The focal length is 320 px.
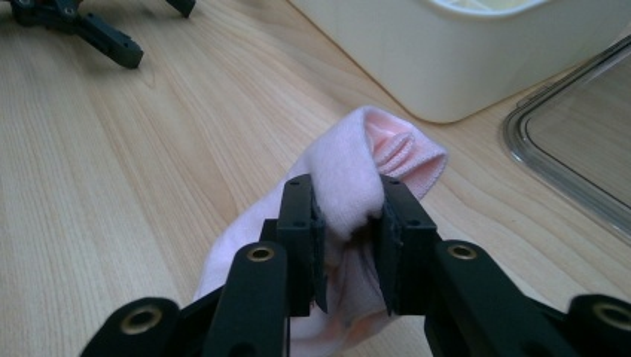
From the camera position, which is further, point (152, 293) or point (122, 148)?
point (122, 148)

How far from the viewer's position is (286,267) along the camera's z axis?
64 mm

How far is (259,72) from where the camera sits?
0.248 m

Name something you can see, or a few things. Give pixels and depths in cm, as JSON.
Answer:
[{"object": "sock", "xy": [350, 185], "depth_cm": 8.9}]

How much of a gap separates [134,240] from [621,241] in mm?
246

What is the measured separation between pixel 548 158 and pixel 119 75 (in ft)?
0.995

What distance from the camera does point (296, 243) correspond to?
71mm

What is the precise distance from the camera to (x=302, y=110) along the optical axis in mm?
221

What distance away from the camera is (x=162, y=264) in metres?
0.159

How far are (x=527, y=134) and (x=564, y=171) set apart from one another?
30mm

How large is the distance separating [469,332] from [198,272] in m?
0.134

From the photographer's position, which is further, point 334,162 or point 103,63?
point 103,63

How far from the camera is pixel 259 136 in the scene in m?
0.209

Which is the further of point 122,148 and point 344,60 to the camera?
point 344,60

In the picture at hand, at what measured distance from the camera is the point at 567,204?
0.173 metres

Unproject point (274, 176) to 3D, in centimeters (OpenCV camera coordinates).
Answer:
(-2.4, -0.1, 18.9)

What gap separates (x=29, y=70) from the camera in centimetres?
25.8

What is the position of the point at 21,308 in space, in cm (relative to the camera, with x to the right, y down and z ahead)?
(-13.5, 6.0, 14.9)
